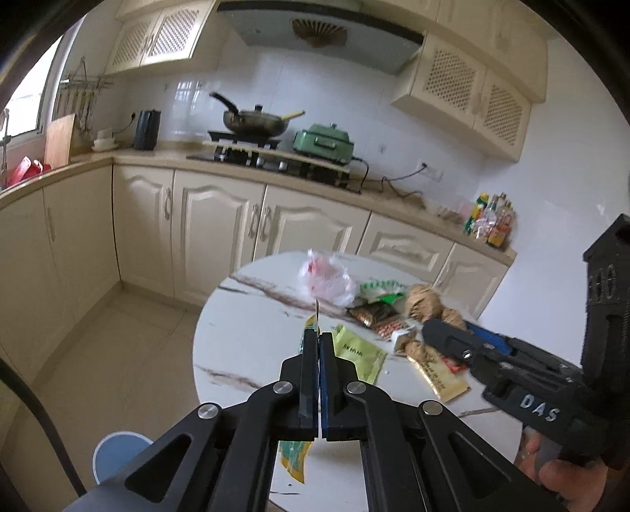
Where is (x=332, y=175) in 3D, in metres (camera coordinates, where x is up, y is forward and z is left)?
(0.526, 1.242, -0.094)

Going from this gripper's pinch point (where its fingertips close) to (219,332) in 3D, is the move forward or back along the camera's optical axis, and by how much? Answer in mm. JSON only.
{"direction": "forward", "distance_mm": 233}

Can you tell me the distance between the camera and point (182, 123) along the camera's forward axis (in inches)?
52.90

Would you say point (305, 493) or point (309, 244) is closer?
point (305, 493)

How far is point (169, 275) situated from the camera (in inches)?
50.41

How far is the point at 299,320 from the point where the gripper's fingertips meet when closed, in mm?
312

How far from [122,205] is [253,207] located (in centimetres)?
80.1

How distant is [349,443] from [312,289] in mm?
312

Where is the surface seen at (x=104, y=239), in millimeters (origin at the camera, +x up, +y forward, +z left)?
(209, 1031, 1166)

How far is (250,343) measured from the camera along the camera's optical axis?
36.5 cm

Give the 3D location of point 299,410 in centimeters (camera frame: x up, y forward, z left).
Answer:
(-4.6, 7.8, 0.5)

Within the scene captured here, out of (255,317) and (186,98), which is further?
(186,98)

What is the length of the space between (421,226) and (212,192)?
0.960m

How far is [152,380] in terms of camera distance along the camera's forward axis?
36.44 inches

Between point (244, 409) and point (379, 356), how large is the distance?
373 millimetres

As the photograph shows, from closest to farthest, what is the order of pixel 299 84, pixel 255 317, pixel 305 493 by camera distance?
pixel 305 493, pixel 255 317, pixel 299 84

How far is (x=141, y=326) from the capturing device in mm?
1154

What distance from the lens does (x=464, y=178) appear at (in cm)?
146.6

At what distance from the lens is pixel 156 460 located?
0.046 meters

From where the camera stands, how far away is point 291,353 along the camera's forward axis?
36.9 cm

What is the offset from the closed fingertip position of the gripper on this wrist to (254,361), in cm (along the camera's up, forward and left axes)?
(-8.5, 20.7, 8.5)

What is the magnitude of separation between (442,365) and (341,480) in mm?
288

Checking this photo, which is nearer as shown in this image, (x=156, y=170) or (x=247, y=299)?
(x=247, y=299)

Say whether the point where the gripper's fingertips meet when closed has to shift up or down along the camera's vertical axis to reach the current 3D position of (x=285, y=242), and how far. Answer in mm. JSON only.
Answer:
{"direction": "up", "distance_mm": 191}

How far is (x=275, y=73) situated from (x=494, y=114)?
1.346 meters

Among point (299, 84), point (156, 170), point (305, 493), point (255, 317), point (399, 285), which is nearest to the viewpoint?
point (305, 493)

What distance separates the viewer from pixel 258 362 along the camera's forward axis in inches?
13.32
